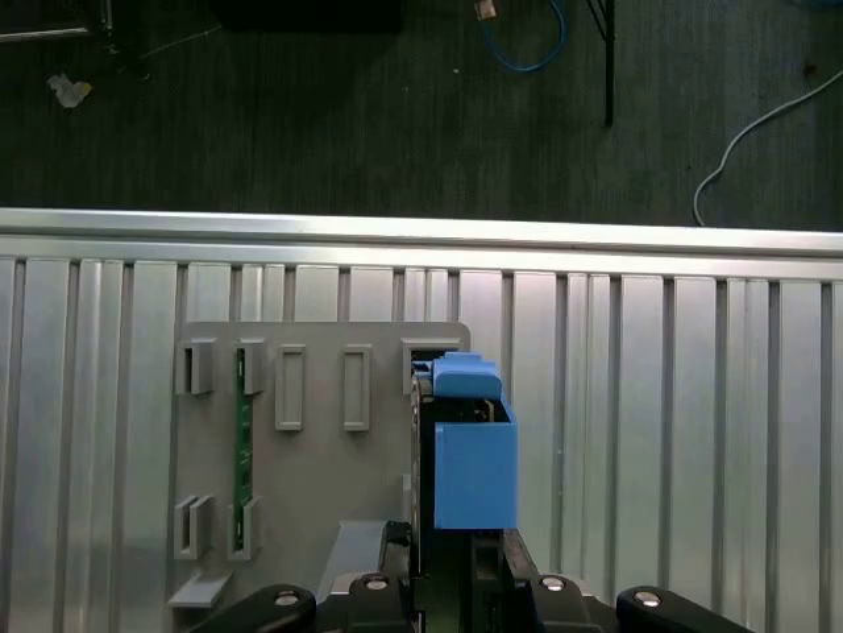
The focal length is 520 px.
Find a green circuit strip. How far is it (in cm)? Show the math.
Location: (241, 401)
Edge pixels: (243, 350), (243, 546)
Span in the image = 546 - 350 = 196 px
Real span ~ 13.2 cm
Depth = focal length * real span / span in the image = 520 * 13.2 / 196 = 35.0 cm
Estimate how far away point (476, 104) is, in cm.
121.6
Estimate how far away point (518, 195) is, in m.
1.21
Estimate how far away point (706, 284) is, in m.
0.38
